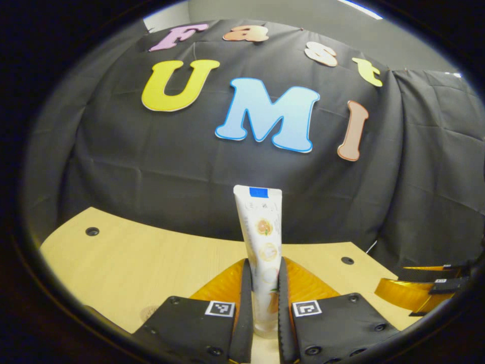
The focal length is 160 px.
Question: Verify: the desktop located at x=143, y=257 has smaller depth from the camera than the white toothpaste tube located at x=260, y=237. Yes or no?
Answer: No

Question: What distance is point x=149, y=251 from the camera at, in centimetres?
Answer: Approx. 36.0 centimetres

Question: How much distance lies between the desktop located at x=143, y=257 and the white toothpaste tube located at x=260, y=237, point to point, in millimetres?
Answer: Approx. 396 millimetres

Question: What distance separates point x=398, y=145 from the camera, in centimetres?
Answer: Approx. 53.8 centimetres

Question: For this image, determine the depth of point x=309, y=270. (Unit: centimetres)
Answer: Approx. 38.3 centimetres

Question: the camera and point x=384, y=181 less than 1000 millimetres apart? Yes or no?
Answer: Yes

